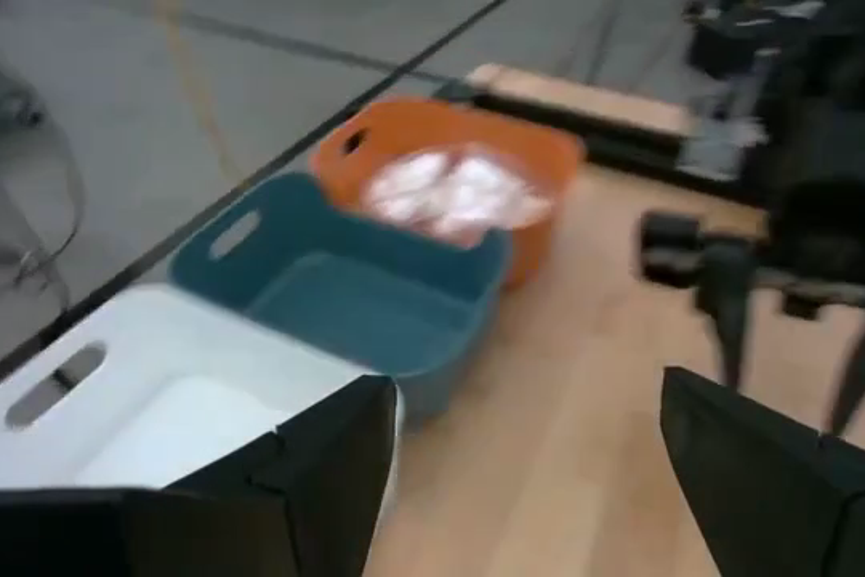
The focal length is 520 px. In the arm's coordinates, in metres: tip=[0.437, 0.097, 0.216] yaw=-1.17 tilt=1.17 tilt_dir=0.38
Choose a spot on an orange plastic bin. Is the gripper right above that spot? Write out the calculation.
Orange plastic bin: at (490, 153)
Going straight down, the gripper lands: below the image
Gap right in the image ≈ 0.006 m
Gap up in the image ≈ 0.345 m
Image right, in the arm's axes = (cos(yaw), sin(yaw)) = (cos(-1.17), sin(-1.17)) = (0.390, -0.921)
Image up, in the arm's axes = (-sin(yaw), cos(yaw)) = (0.921, 0.390)
Move = gap right * image right + gap up * image up = 0.006 * (0.390, -0.921) + 0.345 * (0.921, 0.390) = (0.320, 0.129) m
Target = tip + move = (0.437, 0.097) + (0.320, 0.129) = (0.757, 0.226) m
Distance to move = sqrt(0.320^2 + 0.129^2) = 0.345 m
Lined up (within 0.02 m)? 0.345 >= 0.02, so no
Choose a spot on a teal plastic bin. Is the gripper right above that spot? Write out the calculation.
Teal plastic bin: at (346, 289)
Going straight down, the gripper lands: below the image
Gap right in the image ≈ -0.109 m
Gap up in the image ≈ 0.243 m
Image right, in the arm's axes = (cos(yaw), sin(yaw)) = (cos(-1.17), sin(-1.17)) = (0.390, -0.921)
Image up, in the arm's axes = (-sin(yaw), cos(yaw)) = (0.921, 0.390)
Move = gap right * image right + gap up * image up = -0.109 * (0.390, -0.921) + 0.243 * (0.921, 0.390) = (0.181, 0.195) m
Target = tip + move = (0.437, 0.097) + (0.181, 0.195) = (0.618, 0.292) m
Distance to move = sqrt(0.181^2 + 0.195^2) = 0.266 m
Lined up (within 0.02 m)? 0.266 >= 0.02, so no
